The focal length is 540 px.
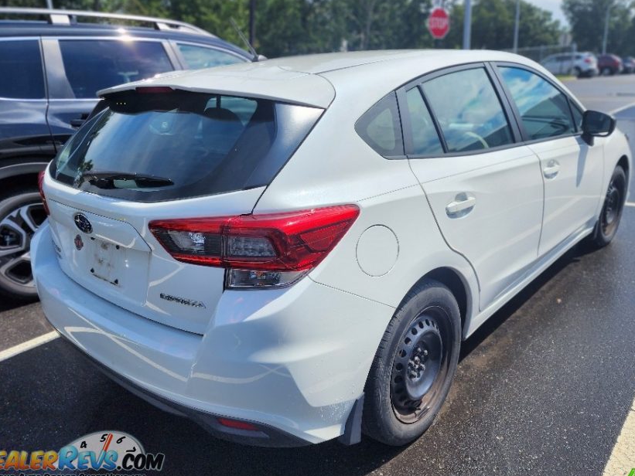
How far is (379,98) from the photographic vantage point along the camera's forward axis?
2245 millimetres

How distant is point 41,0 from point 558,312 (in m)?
40.4

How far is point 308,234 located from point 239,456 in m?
1.20

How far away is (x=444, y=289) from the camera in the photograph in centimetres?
238

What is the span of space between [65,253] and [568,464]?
2.37m

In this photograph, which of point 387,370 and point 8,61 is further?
point 8,61

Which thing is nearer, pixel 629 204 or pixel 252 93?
pixel 252 93

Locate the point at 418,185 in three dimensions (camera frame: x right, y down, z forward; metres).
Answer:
(0.41, -0.21, 2.21)

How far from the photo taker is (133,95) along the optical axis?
245 cm

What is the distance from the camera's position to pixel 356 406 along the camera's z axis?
203cm

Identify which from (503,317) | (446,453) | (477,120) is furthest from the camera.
(503,317)

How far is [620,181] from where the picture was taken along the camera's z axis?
4.70 metres

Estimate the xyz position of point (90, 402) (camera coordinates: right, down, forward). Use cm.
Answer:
(-115, 83, 282)

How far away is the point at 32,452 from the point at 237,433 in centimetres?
118

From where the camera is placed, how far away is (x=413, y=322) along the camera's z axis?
2.26 metres

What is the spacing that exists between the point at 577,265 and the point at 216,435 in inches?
139

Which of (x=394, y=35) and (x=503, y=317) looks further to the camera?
(x=394, y=35)

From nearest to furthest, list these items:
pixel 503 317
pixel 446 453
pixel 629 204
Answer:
pixel 446 453, pixel 503 317, pixel 629 204

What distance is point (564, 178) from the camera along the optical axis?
3447 mm

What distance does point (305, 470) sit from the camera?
233cm

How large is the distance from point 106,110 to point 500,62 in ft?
7.26

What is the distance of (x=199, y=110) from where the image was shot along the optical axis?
2.17 metres

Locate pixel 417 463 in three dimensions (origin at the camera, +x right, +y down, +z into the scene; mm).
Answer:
(426, 961, 2334)
